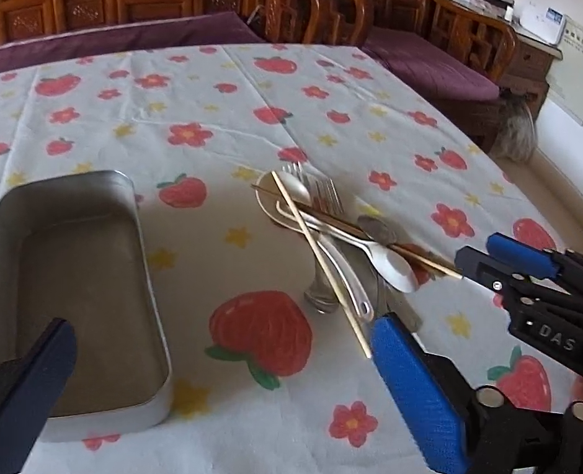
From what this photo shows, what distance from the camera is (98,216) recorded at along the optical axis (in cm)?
32.1

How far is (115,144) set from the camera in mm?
406

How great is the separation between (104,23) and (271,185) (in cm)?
109.9

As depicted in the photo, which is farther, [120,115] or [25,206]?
[120,115]

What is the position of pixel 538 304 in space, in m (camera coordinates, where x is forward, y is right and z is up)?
(0.161, 0.126, -0.035)

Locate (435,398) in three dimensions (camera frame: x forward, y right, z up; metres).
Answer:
(0.083, 0.037, -0.039)

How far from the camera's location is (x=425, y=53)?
1187 millimetres

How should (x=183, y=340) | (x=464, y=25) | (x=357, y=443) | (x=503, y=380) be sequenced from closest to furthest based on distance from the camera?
(x=357, y=443)
(x=183, y=340)
(x=503, y=380)
(x=464, y=25)

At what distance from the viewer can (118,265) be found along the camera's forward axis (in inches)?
11.62

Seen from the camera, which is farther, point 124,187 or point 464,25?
point 464,25

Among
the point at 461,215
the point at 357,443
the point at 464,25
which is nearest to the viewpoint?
the point at 357,443

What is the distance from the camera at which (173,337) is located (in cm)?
26.5

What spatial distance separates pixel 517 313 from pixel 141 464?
0.766 feet

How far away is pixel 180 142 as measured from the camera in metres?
0.428

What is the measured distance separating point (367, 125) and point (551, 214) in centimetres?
139.7

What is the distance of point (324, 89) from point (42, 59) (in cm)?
78.6

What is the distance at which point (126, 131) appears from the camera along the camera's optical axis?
42.7 cm

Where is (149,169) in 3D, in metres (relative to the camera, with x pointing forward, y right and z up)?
(0.385, -0.152, 0.072)

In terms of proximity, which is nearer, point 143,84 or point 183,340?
point 183,340

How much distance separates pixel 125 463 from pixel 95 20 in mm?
1297

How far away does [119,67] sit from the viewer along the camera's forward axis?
552 mm

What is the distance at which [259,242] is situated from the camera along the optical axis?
1.133ft

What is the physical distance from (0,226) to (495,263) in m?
0.359
